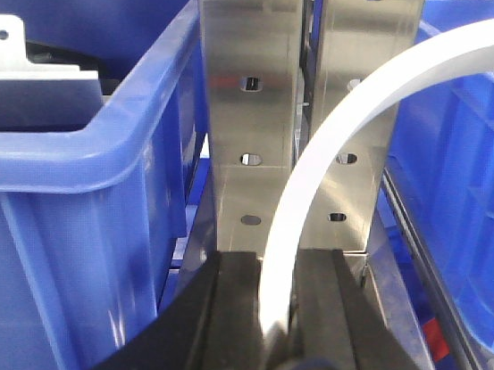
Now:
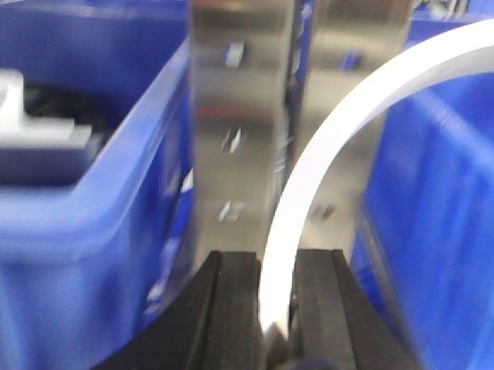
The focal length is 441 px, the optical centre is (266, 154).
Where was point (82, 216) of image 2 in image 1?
[93, 155]
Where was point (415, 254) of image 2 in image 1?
[443, 205]
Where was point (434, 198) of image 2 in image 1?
[462, 145]
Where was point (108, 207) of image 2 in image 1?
[120, 147]
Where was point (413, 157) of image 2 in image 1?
[438, 106]
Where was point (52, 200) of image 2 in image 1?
[62, 141]
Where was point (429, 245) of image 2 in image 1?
[457, 194]
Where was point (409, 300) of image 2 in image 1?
[437, 253]
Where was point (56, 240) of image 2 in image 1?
[68, 180]
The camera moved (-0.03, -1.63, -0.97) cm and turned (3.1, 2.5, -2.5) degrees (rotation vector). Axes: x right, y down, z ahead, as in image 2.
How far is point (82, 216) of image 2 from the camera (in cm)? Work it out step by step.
In image 1: (93, 155)
Lens distortion: small
Without the rotation = (93, 155) rotated by (-3.1, -2.5, 2.5) degrees = (70, 171)
Disparity in y = 171 - 216 = -45 px
Pixels from centre = 171 - 154 = 17 px
Depth = (focal length * move down - pixels from centre * move ahead) / disparity = (441 * (-1.63) - 17 * (-0.97)) / (-45) = (-718.83 - (-16.49)) / (-45) = -702.34 / (-45) = 15.6 cm
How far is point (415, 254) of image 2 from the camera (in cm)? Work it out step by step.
In image 1: (443, 205)
Lens distortion: small
Without the rotation = (443, 205) rotated by (-3.1, -2.5, 2.5) degrees = (419, 236)
Disparity in y = 236 - 254 = -18 px
Pixels from centre = 236 - 154 = 82 px
Depth = (focal length * move down - pixels from centre * move ahead) / disparity = (441 * (-1.63) - 82 * (-0.97)) / (-18) = (-718.83 - (-79.54)) / (-18) = -639.29 / (-18) = 35.5 cm
